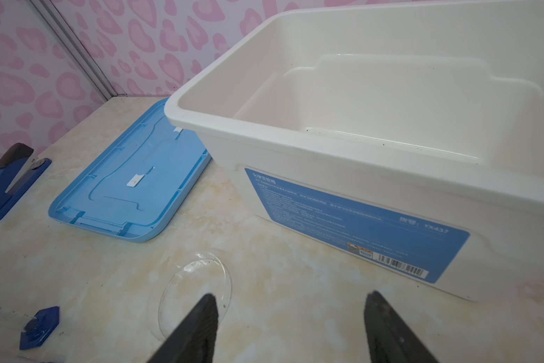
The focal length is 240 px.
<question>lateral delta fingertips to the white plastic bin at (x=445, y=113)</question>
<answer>Right: 20.3 centimeters</answer>
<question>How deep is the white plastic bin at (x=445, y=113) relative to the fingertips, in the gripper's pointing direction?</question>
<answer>Around 23.4 centimeters</answer>
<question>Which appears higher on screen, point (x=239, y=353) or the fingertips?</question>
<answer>The fingertips</answer>
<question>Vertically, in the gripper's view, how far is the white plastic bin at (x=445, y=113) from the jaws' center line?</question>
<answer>Up: 1.5 centimeters</answer>
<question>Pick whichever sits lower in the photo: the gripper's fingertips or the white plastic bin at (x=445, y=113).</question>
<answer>The gripper's fingertips</answer>
